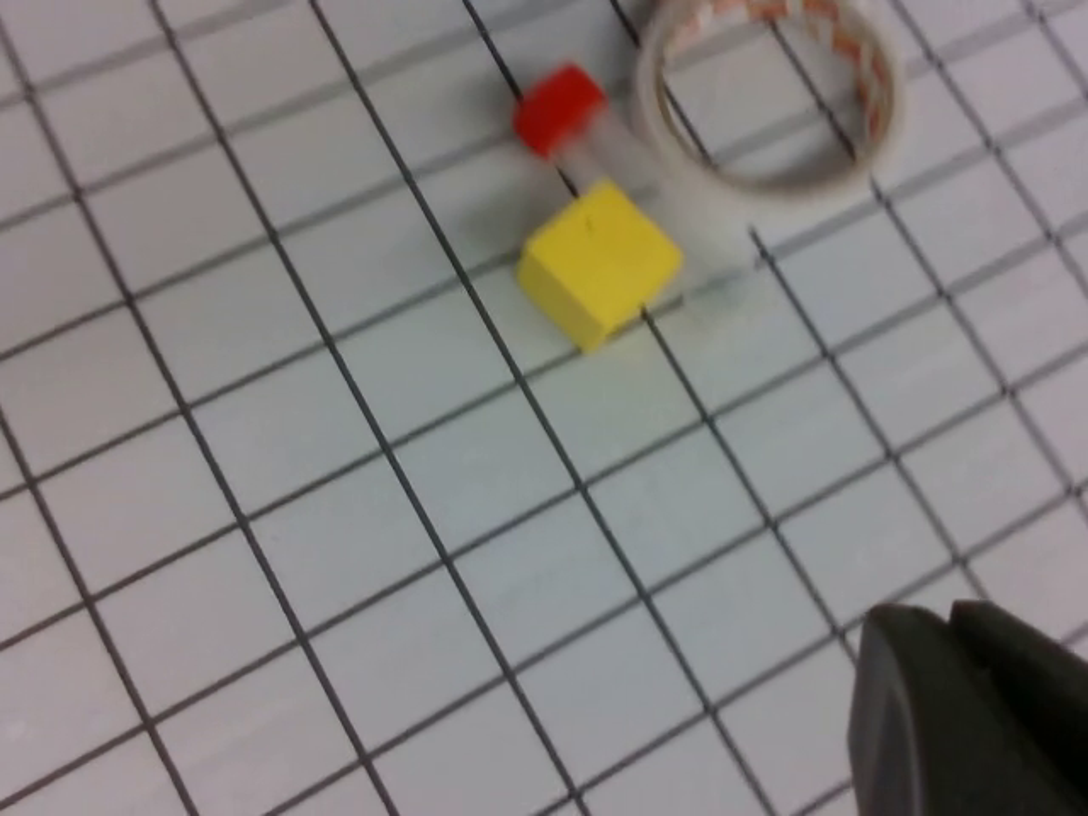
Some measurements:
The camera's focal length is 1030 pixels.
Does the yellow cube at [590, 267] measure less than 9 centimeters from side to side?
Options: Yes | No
Yes
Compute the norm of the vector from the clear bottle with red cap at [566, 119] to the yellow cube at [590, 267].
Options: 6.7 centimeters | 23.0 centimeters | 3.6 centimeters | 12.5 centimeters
6.7 centimeters
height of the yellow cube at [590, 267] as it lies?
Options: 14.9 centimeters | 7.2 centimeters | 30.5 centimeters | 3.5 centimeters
3.5 centimeters
